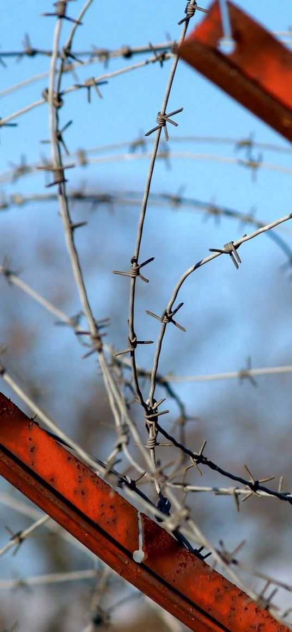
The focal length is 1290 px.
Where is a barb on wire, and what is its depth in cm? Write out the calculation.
Position in the image: (168, 317)
Opposite edges: (145, 311), (185, 329)
Apparent size = sqrt((185 - 145)^2 + (329 - 311)^2) = 44 px
Physical size ≈ 3.0 cm
Distance from the camera = focal length * physical size / apparent size = 1290 * 3.0 / 44 = 88.0 cm
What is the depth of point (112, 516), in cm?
87.3
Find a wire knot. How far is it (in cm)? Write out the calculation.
Position in the image: (135, 269)
Opposite edges: (112, 274), (153, 260)
Apparent size = sqrt((153 - 112)^2 + (274 - 260)^2) = 43 px
Physical size ≈ 2.8 cm
Distance from the camera = focal length * physical size / apparent size = 1290 * 2.8 / 43 = 84.0 cm
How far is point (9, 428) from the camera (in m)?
0.880
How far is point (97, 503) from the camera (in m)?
0.873
